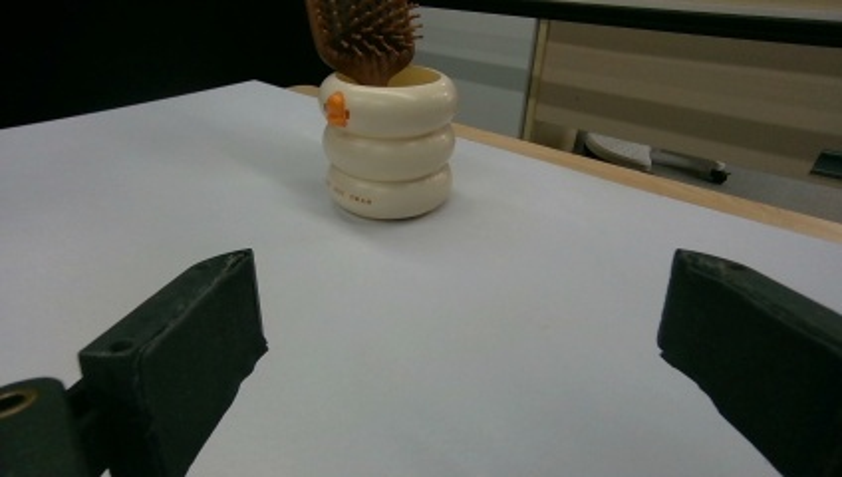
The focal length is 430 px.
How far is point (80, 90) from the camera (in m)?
0.791
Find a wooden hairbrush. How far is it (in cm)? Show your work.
Location: (364, 28)
Endpoints: (314, 42), (414, 42)
Apparent size = 414 - 314 = 100 px
Real size ~ 7.2 cm
Depth = focal length * real size / apparent size = 430 * 7.2 / 100 = 31.0 cm
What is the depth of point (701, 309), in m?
0.081
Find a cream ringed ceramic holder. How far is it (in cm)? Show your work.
Location: (388, 138)
Endpoints: (388, 84), (388, 217)
Apparent size = 217 - 84 = 133 px
Real size ~ 9.4 cm
Depth = focal length * real size / apparent size = 430 * 9.4 / 133 = 30.4 cm
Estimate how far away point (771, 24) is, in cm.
82.0
